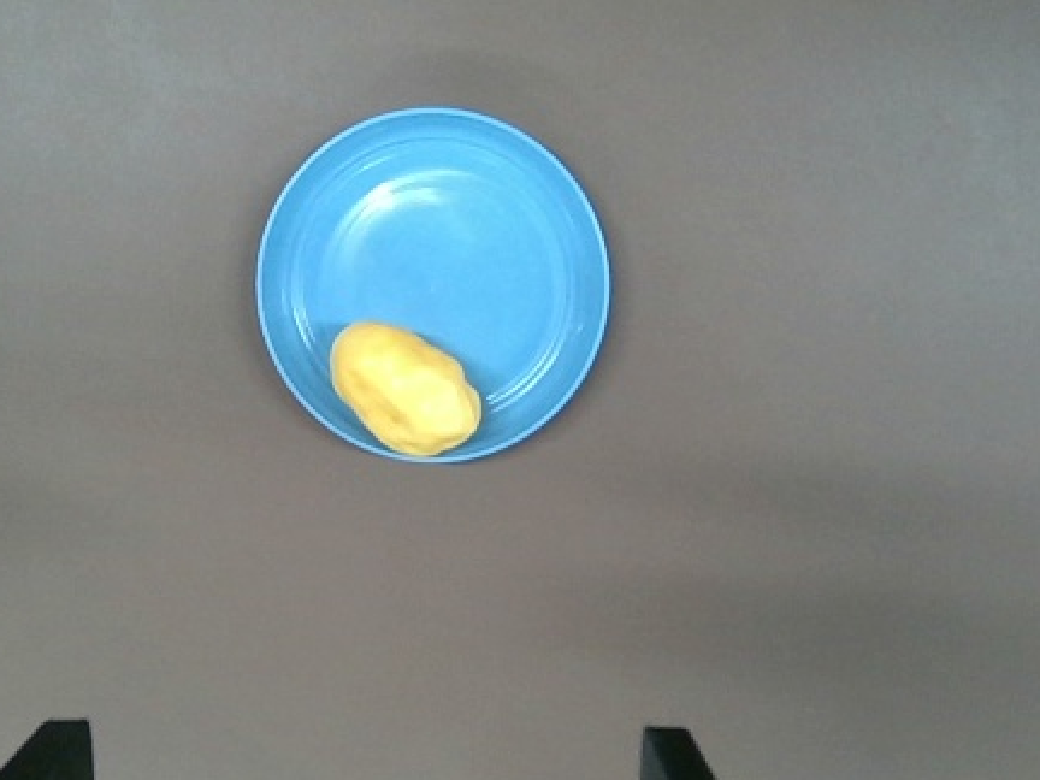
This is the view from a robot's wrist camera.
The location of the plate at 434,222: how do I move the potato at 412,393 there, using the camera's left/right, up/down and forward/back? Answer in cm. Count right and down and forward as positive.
1.2, -9.8, 2.9
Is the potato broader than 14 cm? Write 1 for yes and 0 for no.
0
